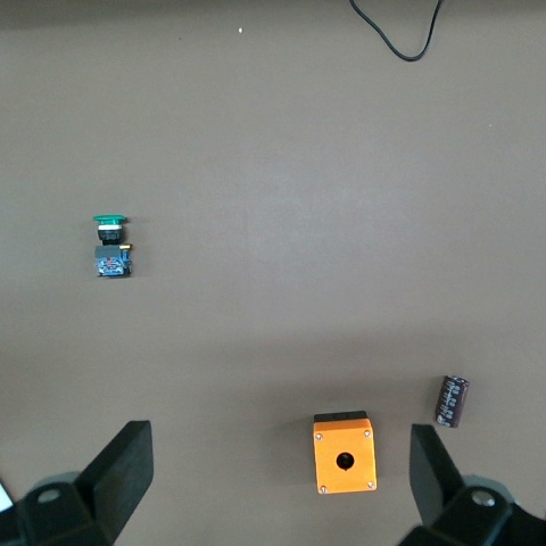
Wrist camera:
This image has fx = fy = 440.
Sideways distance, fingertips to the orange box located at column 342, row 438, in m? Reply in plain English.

Measured left/right from the fingertips, the orange box located at column 342, row 438 sits 0.049 m to the right.

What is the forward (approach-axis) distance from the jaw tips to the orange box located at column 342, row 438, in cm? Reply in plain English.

The along-axis distance from the fingertips to the orange box located at column 342, row 438 works out to 35.1 cm.

